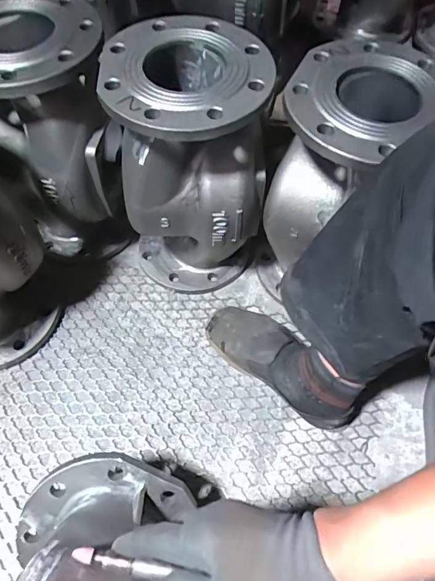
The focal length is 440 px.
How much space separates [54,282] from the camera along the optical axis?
2.536 feet

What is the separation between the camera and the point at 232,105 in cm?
49.2

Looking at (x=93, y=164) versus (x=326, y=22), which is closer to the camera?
(x=93, y=164)

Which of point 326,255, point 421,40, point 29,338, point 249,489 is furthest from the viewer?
point 421,40

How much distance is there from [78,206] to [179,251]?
0.207 metres

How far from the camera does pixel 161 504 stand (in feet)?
1.707

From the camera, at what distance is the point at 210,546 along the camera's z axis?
12.53 inches

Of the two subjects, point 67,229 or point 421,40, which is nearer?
point 67,229

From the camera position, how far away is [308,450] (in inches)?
26.42

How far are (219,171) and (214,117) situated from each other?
0.095 m

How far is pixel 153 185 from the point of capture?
0.587 metres

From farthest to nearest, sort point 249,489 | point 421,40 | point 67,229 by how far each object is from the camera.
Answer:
1. point 421,40
2. point 67,229
3. point 249,489

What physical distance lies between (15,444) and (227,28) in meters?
0.644

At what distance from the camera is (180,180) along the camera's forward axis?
58.0cm

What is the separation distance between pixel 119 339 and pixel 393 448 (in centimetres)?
47.4

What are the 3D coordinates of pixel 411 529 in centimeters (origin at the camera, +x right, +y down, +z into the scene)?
(12.6, 15.5, 28.4)

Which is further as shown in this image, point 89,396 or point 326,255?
point 89,396

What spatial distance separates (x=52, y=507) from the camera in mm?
513

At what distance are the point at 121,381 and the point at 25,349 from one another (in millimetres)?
162

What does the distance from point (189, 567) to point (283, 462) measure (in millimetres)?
356

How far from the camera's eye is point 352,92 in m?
0.550

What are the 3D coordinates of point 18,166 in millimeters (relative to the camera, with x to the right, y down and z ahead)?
(-288, -179, 635)

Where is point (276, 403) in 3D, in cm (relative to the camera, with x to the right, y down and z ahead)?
(9.5, 18.1, 70.5)
